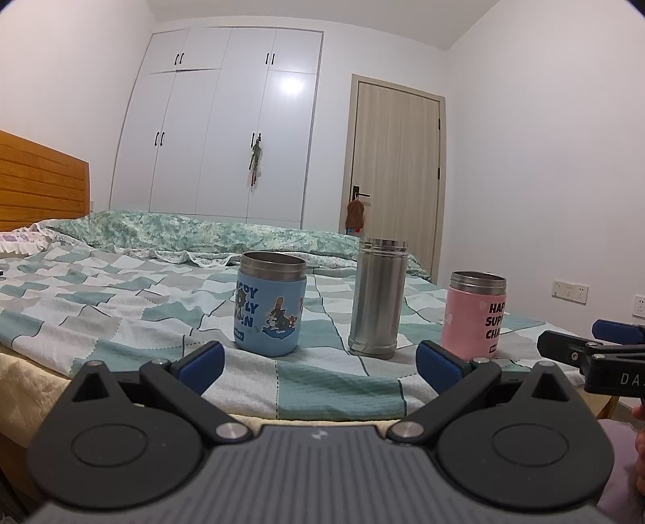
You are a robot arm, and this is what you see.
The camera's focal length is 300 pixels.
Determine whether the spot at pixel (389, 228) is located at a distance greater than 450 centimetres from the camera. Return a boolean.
False
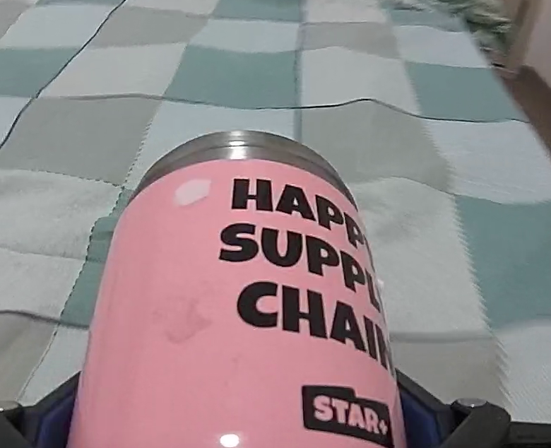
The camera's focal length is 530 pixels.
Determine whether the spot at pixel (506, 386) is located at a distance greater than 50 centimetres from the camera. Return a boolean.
False
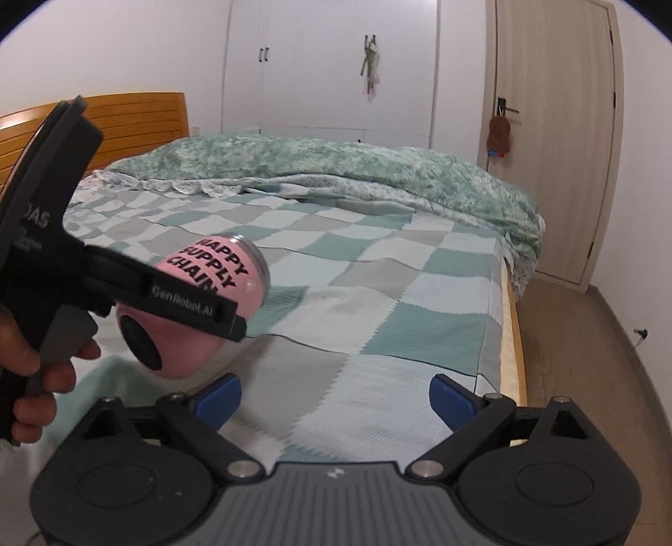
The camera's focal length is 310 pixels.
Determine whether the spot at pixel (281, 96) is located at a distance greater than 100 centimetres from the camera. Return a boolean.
True
